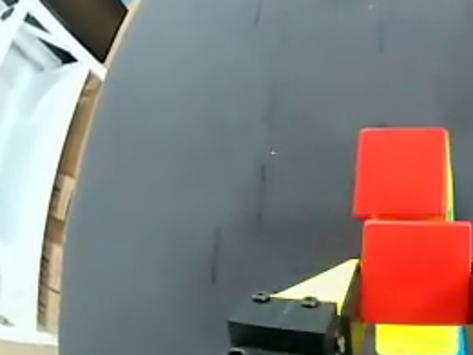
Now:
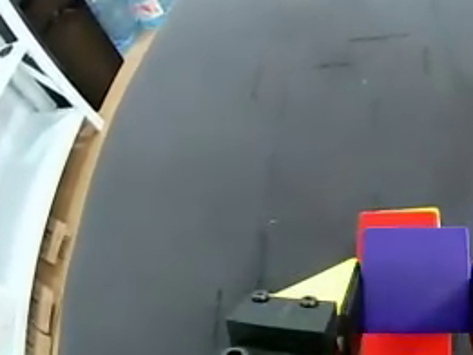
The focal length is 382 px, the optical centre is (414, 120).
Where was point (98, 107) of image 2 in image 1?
[103, 59]
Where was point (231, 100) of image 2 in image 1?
[230, 32]
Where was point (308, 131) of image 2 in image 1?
[311, 59]
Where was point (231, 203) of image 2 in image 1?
[229, 137]
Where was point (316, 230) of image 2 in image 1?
[317, 162]
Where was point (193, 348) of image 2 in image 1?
[190, 292]
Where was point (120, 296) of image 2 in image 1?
[118, 241]
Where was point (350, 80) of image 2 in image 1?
[355, 6]
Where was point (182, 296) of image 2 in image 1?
[179, 237]
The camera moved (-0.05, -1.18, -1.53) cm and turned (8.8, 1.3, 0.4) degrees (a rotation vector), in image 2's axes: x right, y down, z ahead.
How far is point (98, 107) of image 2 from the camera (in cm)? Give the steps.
In image 1: (103, 59)
Lens distortion: too large to triangulate
Estimated depth ≈ 132.7 cm
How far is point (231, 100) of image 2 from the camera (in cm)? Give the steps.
In image 1: (230, 32)
Lens distortion: too large to triangulate
Estimated depth ≈ 33.3 cm
